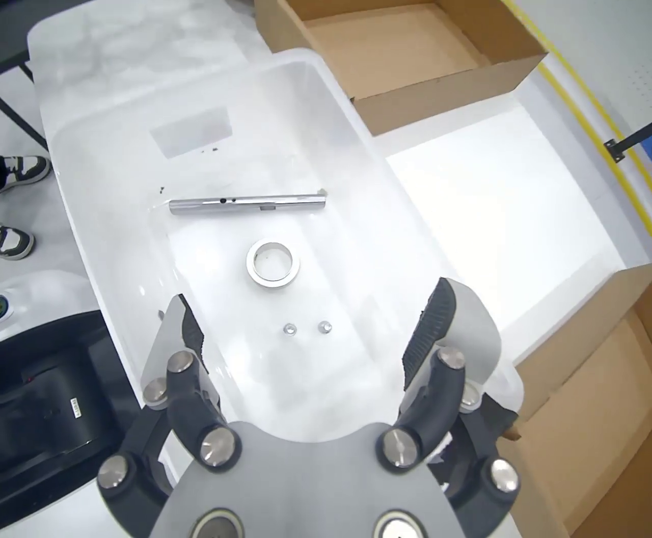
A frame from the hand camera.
Which one's further back, the point at column 304, row 31 or the point at column 472, row 379?
Answer:
the point at column 304, row 31
How far back from the lens is the point at column 328, row 237?
Answer:
0.259 m
For the log: distance between the point at column 304, row 31 and the point at column 328, row 237?
Answer:
0.203 m
Which of the two, the point at column 160, row 284 or the point at column 501, row 52, is further from the camera?
Answer:
the point at column 501, row 52
Compute the norm of the vector from the point at column 235, row 263 to the point at column 160, row 284.
Answer:
0.069 m
What depth would a depth sensor at the camera report for the point at column 235, row 263?
Answer:
0.241 m
